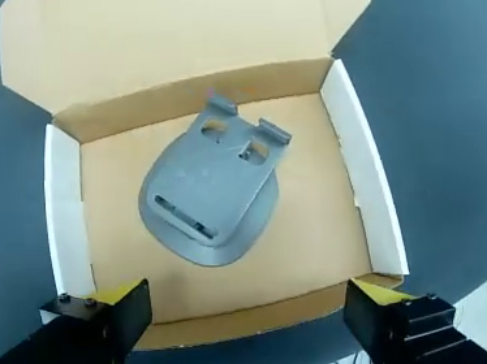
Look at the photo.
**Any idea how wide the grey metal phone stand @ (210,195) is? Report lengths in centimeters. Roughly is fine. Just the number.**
8

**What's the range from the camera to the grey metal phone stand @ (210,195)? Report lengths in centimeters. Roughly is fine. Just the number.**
17

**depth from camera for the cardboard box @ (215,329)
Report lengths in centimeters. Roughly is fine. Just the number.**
14

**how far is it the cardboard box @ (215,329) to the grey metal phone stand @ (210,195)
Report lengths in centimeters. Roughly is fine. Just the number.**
8

